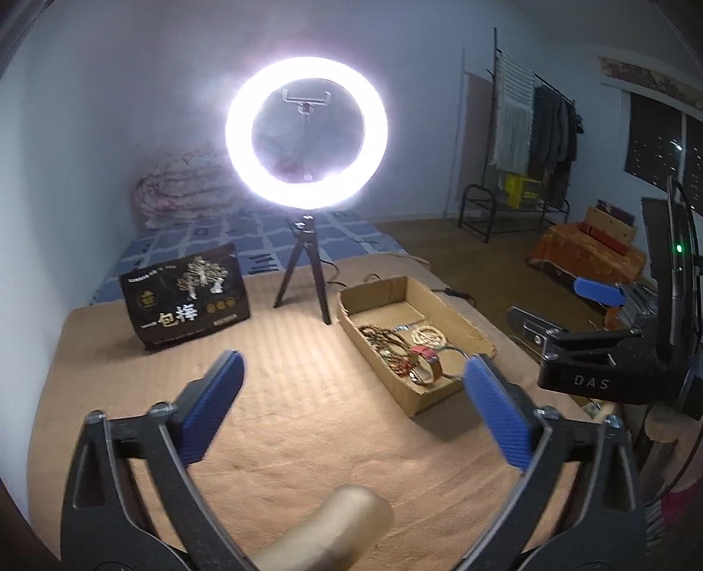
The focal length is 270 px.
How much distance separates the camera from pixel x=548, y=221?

2.58 meters.

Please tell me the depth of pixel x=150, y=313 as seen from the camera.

0.37 meters.

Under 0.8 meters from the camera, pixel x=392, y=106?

No.

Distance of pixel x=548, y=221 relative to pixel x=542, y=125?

1.43 meters.

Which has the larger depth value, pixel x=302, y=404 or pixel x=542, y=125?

Pixel x=542, y=125.

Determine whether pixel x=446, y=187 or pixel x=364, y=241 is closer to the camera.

Pixel x=364, y=241.

